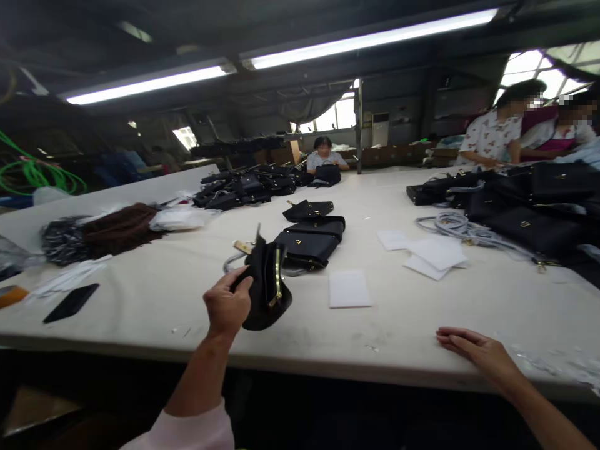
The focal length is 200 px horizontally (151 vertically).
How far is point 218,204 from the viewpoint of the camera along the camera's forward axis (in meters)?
1.384

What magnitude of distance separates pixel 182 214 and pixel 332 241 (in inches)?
36.26

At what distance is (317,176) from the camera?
67.22 inches

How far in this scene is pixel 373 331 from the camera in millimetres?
442

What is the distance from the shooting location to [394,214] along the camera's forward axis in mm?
943

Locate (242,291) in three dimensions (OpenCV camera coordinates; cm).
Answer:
(-9.3, 14.6, 33.6)

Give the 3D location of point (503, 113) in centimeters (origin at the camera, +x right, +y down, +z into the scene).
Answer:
(141.9, -102.8, 120.7)

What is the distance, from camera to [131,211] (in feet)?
3.719

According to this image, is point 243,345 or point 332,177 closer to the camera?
point 243,345

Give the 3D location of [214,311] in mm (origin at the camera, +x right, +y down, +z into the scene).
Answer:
(-124, 169, 302)

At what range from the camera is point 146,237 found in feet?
3.866

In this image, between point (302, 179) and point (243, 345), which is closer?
point (243, 345)

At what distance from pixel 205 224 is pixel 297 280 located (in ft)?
2.537

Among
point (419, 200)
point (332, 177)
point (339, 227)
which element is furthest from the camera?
point (332, 177)

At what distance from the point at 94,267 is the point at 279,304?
1029 mm

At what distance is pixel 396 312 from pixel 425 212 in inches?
27.69

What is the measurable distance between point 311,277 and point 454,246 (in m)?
0.520

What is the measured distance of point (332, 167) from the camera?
175.3 cm

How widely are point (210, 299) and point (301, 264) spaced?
15.25 inches

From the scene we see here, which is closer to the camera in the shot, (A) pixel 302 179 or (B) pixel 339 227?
(B) pixel 339 227

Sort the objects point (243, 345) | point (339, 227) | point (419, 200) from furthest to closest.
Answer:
point (419, 200) > point (339, 227) > point (243, 345)

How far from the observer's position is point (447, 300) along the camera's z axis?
475 mm

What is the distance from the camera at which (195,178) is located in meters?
1.755
